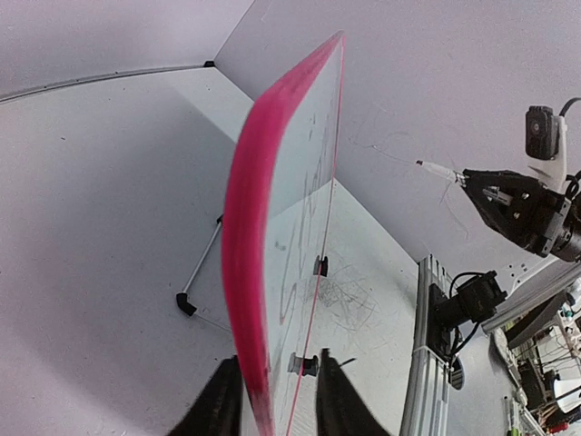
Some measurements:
point (x=148, y=383) depth from viewpoint:
23 centimeters
depth at point (x=112, y=370):
21 centimeters
point (x=412, y=42) ↔ point (x=148, y=383) distance:
72 centimeters
